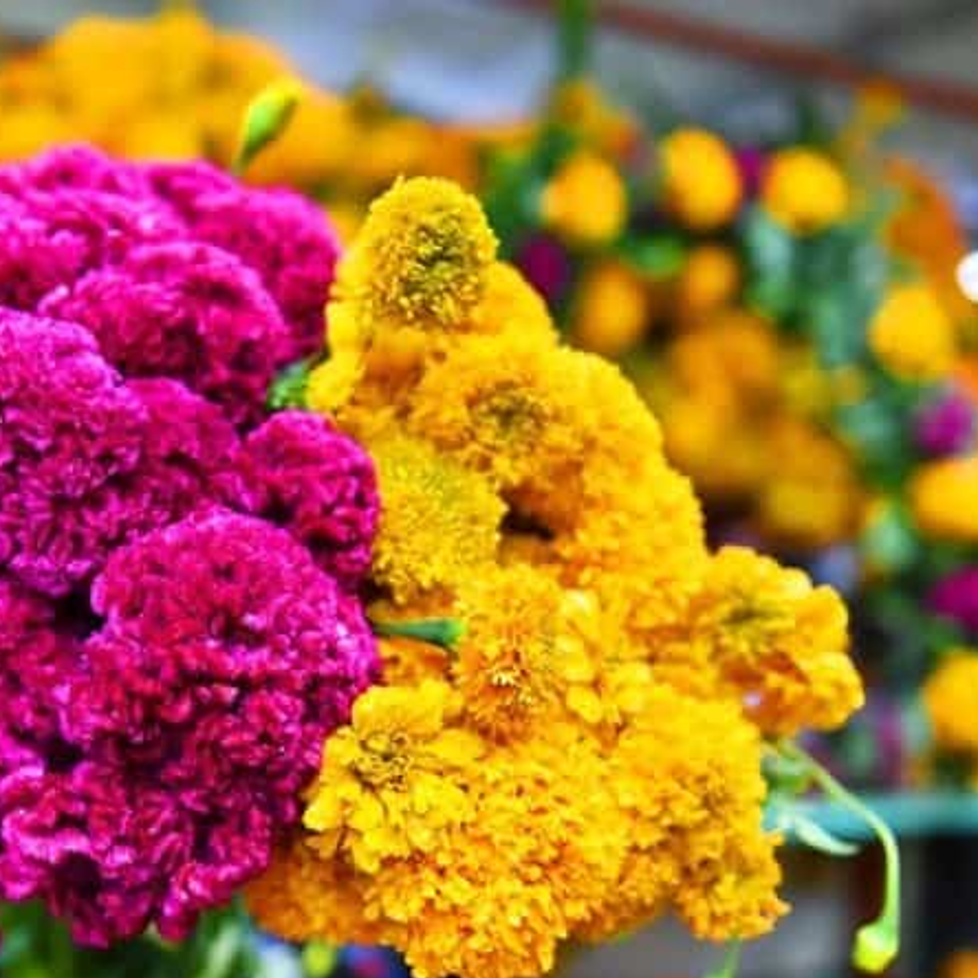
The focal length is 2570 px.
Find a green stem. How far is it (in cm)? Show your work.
Location: (886, 921)
Opposite edges: (798, 747), (893, 959)
Size in the image = sqrt((893 - 798)^2 + (959 - 747)^2) = 232 px
Real size ≈ 6.9 cm
Distance = focal length * real size / size in the image = 2570 * 6.9 / 232 = 76.4 cm
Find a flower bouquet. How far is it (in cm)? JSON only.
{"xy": [181, 595], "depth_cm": 73.2}
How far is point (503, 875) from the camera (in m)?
0.724
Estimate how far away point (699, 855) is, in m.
0.755
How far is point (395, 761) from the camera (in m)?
0.735
